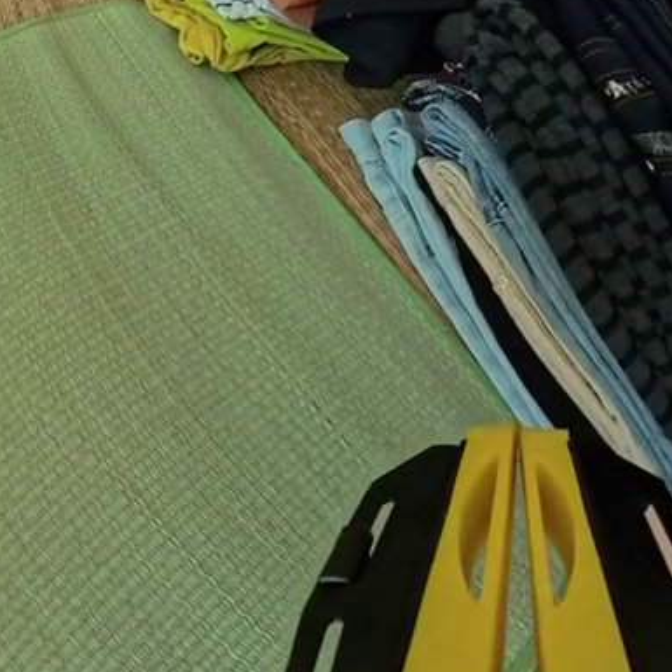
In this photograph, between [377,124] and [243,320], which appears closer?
[243,320]

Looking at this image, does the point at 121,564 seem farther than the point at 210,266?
No

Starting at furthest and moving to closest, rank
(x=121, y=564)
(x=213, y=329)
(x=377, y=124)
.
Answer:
(x=377, y=124), (x=213, y=329), (x=121, y=564)

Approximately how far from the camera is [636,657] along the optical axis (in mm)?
51

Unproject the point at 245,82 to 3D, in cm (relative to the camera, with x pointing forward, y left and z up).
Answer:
(48.8, 10.6, 25.3)

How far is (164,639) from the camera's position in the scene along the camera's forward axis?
25.2 cm

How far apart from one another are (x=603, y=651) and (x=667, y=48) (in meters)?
0.326

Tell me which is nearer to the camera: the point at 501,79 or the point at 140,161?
the point at 501,79

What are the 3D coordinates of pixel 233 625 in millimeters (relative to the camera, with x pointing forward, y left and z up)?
(267, 73, -164)

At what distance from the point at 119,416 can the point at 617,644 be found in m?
0.308

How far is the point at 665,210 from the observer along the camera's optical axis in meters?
0.259

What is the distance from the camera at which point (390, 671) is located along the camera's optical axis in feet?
0.203

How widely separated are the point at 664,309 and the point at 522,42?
206 millimetres

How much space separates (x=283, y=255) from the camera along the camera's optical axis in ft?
1.324

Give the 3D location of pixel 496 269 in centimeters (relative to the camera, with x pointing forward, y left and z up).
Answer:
(38.4, -12.4, 5.6)

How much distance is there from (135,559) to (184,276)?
19.1cm

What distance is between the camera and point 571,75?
27.4 cm

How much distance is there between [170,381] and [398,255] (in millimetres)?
221

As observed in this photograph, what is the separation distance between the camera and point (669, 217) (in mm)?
259

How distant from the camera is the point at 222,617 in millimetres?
268

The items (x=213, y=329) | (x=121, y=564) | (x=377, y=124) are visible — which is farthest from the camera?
(x=377, y=124)

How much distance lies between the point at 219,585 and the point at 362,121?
416 mm

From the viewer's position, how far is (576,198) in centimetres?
30.4
